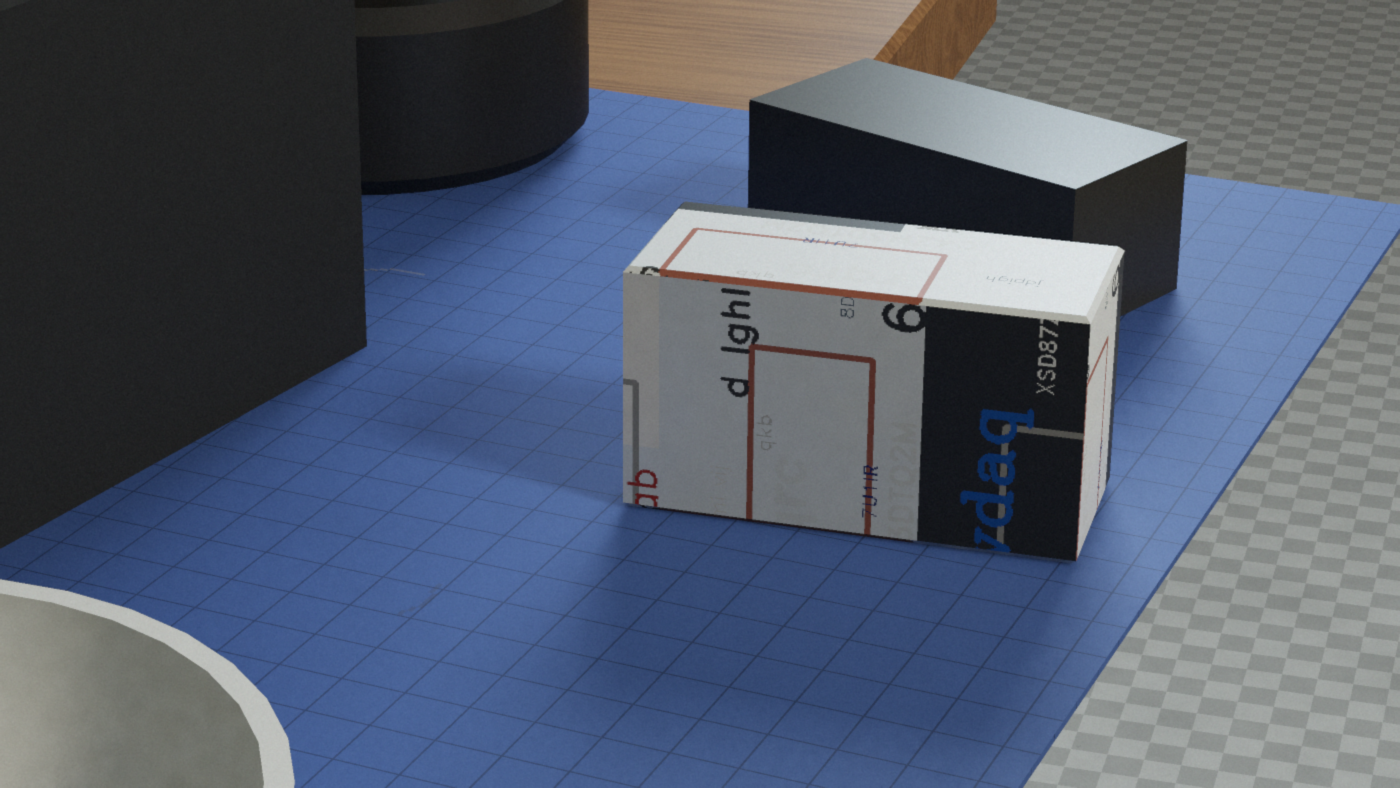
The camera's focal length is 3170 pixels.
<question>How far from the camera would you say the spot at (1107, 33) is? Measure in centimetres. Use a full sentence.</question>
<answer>The camera sees the spot at (1107, 33) at a depth of 324.6 cm.</answer>
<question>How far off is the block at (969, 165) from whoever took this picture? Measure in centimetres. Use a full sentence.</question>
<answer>The block at (969, 165) appears at a camera distance of 51.4 cm.</answer>
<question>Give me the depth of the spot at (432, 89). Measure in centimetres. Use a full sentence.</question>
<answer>Along the camera's viewing axis, the spot at (432, 89) is 56.5 cm out.</answer>
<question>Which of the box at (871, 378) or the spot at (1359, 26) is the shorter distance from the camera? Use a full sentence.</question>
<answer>Of the two, the box at (871, 378) and the spot at (1359, 26), the one nearest the camera is the box at (871, 378).</answer>
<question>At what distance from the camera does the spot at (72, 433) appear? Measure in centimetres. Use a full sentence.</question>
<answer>The spot at (72, 433) is at a depth of 44.9 cm.</answer>
